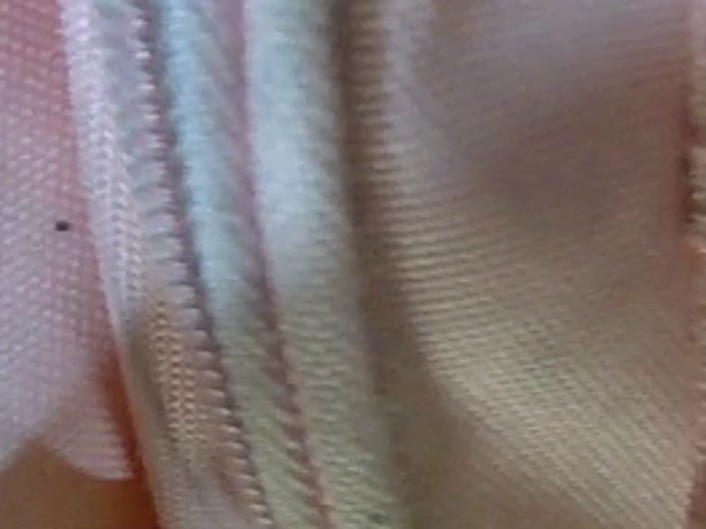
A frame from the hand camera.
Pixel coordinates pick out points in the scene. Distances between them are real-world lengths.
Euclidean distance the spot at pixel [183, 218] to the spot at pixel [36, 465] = 3 centimetres
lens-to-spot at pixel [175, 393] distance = 10 centimetres
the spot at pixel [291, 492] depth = 10 centimetres
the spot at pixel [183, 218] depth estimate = 9 centimetres
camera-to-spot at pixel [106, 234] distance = 9 centimetres
